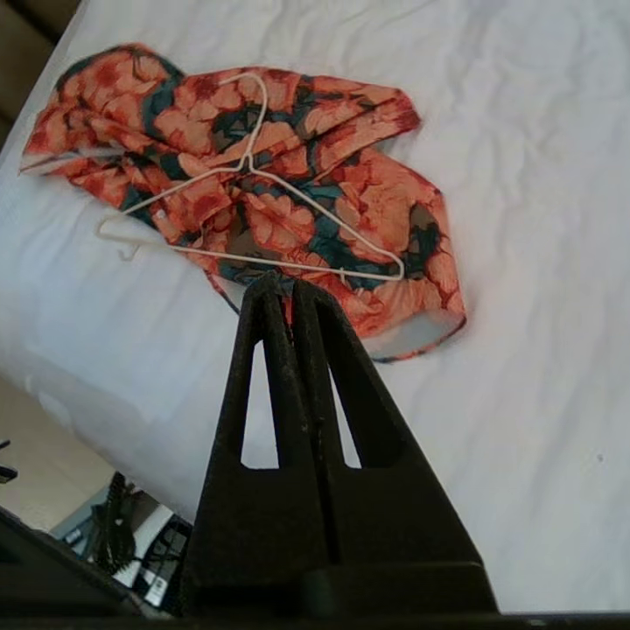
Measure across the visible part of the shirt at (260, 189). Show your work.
True size ≈ 27.5 cm
Endpoints: (224, 297), (300, 73)
Size in the image = √((300 - 224)² + (297 - 73)²) = 237 px
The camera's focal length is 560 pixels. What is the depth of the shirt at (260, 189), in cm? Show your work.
Depth = focal length · true size / size in the image = 560 · 27.5 / 237 = 65.0 cm
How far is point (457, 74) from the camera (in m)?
0.638
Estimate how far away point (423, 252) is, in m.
0.578
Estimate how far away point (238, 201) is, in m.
0.682
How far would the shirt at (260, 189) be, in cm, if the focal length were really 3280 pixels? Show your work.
Depth = focal length · true size / size in the image = 3280 · 27.5 / 237 = 380.6 cm
